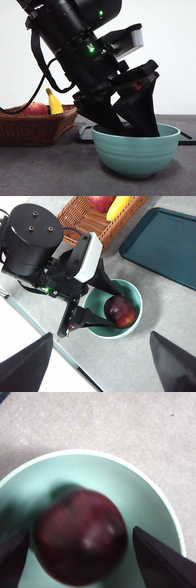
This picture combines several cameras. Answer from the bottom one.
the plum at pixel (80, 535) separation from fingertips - 21 mm.
